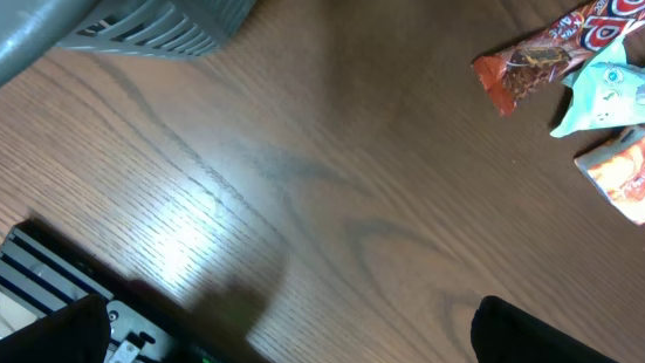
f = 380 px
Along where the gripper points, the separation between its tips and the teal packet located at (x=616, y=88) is 21.3 cm.
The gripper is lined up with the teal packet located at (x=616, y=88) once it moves 24.4 cm to the right and 1.2 cm up.
